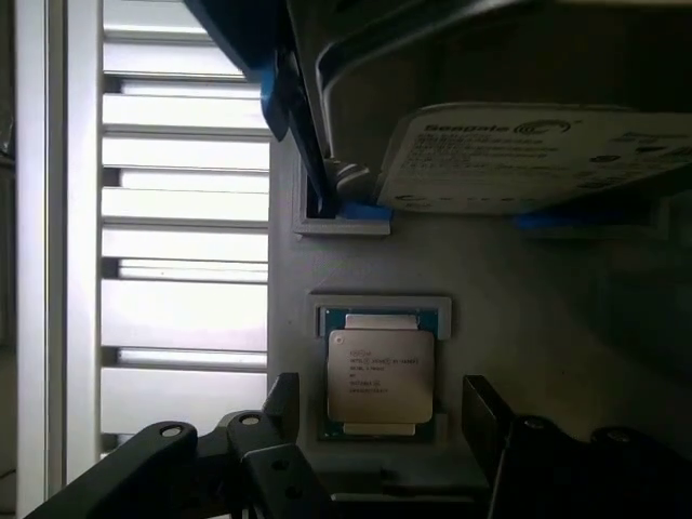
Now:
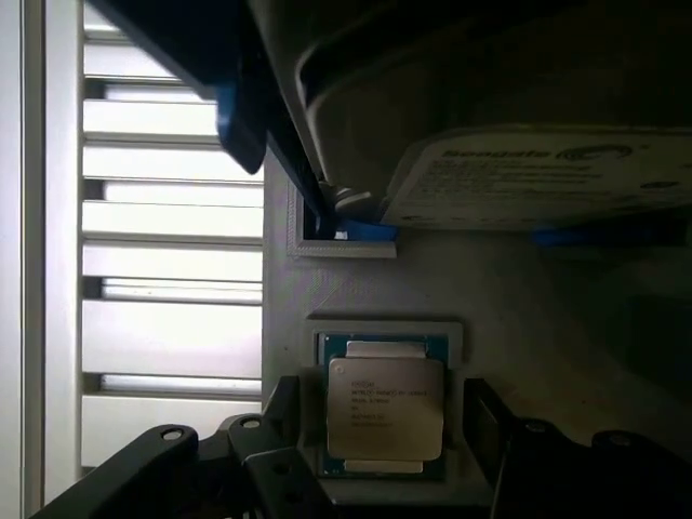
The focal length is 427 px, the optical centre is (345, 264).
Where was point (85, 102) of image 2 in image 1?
[104, 96]
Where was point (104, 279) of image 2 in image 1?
[121, 260]
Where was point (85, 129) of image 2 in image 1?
[104, 121]
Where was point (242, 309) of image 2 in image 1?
[249, 288]
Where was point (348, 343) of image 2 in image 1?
[347, 316]
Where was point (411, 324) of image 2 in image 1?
[404, 299]
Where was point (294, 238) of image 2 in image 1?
[298, 218]
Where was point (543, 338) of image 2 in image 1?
[526, 313]
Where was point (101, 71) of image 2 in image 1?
[118, 68]
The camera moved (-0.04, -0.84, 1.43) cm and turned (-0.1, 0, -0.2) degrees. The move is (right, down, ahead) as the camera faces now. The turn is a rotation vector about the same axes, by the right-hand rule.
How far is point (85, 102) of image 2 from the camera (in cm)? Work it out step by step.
Same point in image 1: (104, 96)
Lens distortion: small
Corrected for the turn = (104, 96) rotated by (0.1, 0, 0.2) degrees = (104, 94)
Disparity in x = 104 - 85 = 19 px
Pixels from centre = 104 - 345 = -241 px
Depth = (focal length × move right - pixels from centre × move ahead) / disparity = (427 × (-0.04) - (-241) × 1.43) / 19 = (-17.08 - (-344.63)) / 19 = 327.55 / 19 = 17.2 cm
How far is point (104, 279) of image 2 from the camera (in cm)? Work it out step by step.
Same point in image 1: (121, 260)
Lens distortion: small
Corrected for the turn = (121, 260) rotated by (0.1, 0, 0.2) degrees = (121, 258)
Disparity in y = 258 - 279 = -21 px
Pixels from centre = 258 - 264 = -6 px
Depth = (focal length × move down - pixels from centre × move ahead) / disparity = (427 × (-0.84) - (-6) × 1.43) / (-21) = (-358.68 - (-8.58)) / (-21) = -350.1 / (-21) = 16.7 cm
